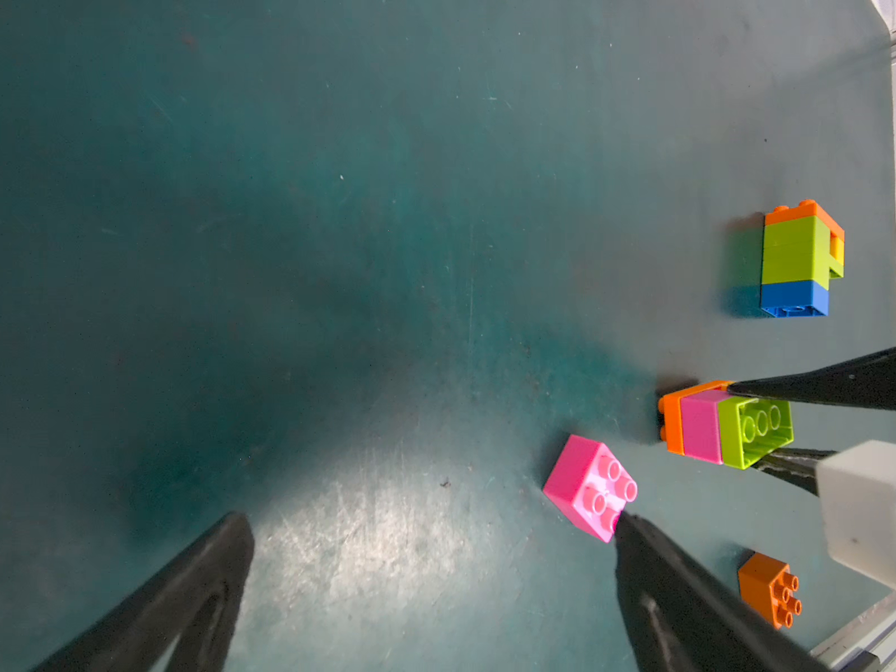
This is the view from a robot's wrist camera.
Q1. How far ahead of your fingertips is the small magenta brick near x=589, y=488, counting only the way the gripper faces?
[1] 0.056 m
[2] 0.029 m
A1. [1]

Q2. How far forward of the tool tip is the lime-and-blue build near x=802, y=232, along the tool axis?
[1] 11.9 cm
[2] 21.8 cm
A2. [2]

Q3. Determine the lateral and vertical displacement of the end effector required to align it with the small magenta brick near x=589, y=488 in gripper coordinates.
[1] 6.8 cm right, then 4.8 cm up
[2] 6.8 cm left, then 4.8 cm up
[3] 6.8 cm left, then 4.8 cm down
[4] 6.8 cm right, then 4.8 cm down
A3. [4]

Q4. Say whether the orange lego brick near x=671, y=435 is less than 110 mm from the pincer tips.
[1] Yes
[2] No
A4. [2]

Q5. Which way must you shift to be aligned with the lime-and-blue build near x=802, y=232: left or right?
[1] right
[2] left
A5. [1]

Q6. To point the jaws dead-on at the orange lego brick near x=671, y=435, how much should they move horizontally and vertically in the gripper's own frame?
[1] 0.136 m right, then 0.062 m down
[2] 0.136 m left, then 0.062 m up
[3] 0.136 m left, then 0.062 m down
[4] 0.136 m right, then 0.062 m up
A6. [1]

